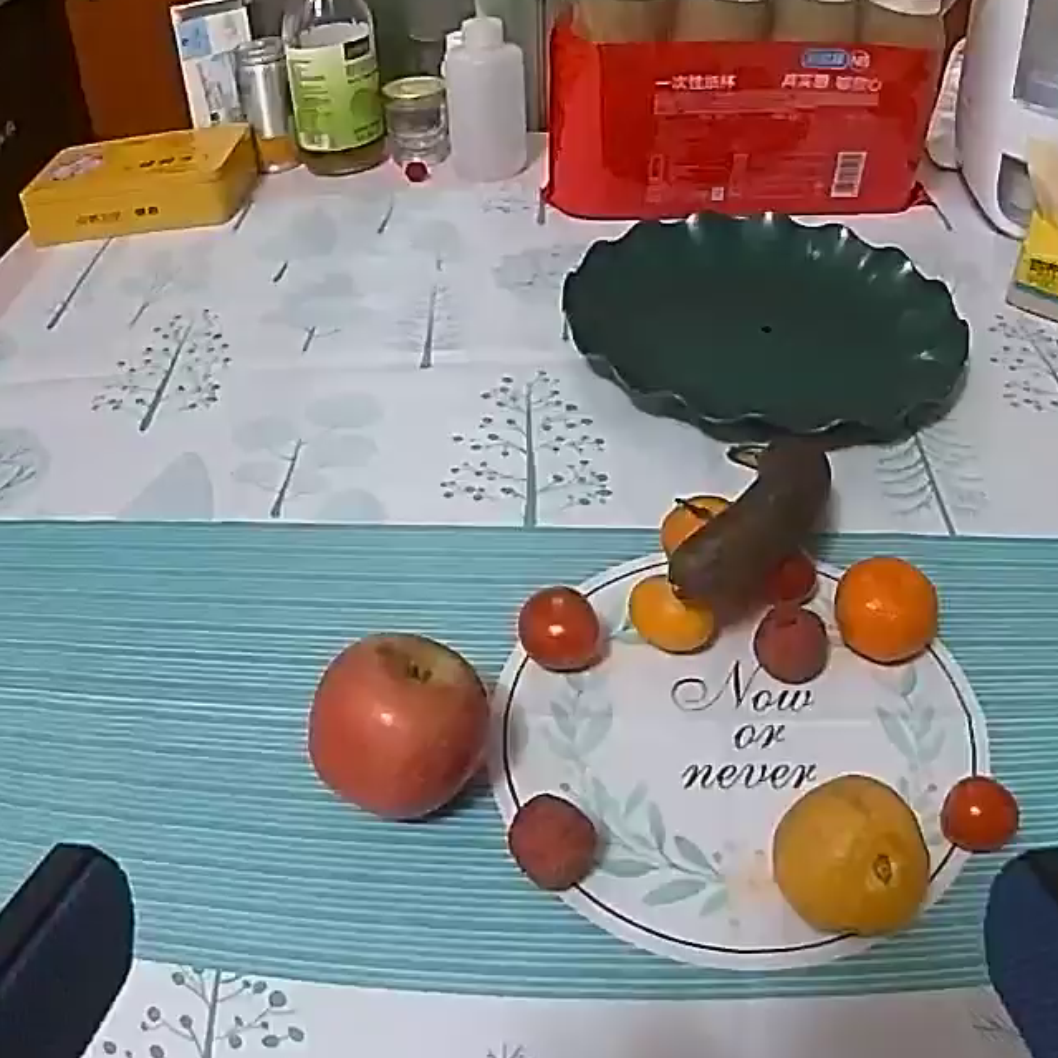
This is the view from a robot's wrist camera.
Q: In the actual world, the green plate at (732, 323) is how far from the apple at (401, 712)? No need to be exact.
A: 0.36 m
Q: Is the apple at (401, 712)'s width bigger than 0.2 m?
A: nope
